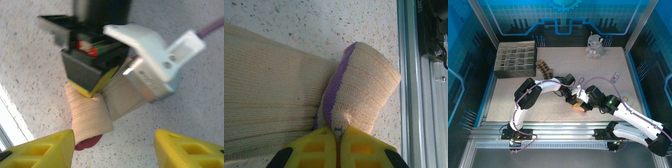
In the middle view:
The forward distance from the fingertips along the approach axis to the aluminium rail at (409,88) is 114 mm.
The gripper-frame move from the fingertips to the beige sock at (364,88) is 16 mm to the right, 32 mm up and 7 mm forward.
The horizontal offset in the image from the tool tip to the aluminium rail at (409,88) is 108 mm to the right.
